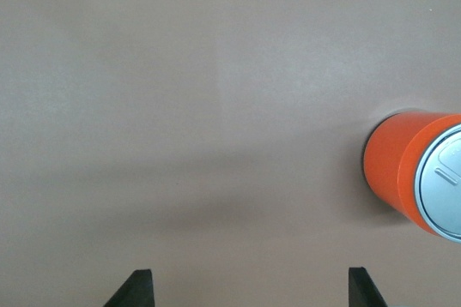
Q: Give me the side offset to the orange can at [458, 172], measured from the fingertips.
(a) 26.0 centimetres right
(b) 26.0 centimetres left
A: a
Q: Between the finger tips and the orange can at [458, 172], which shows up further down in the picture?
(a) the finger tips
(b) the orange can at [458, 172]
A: a
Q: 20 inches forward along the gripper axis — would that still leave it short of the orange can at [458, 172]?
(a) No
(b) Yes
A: a
